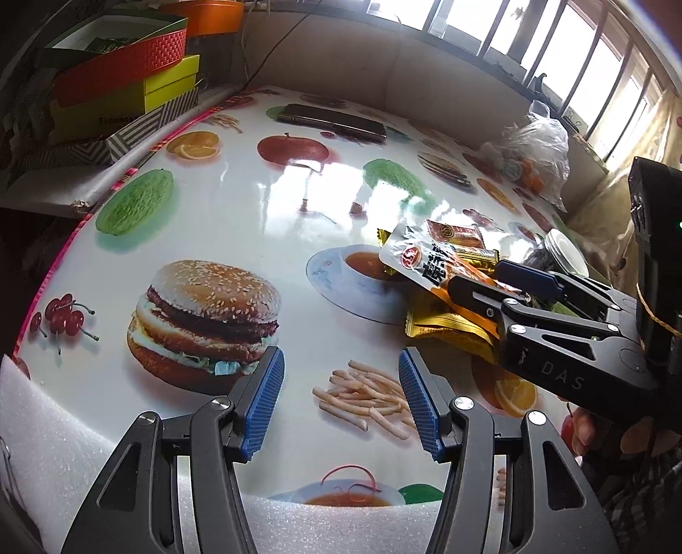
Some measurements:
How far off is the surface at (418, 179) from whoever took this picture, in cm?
approximately 29.9 centimeters
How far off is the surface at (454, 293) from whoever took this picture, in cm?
approximately 15.4 centimeters
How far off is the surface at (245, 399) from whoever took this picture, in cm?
approximately 8.0 centimeters
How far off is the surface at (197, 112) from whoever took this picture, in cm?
approximately 31.0 centimeters
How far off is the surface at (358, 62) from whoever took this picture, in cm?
approximately 40.8 centimeters
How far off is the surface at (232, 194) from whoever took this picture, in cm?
approximately 20.1 centimeters
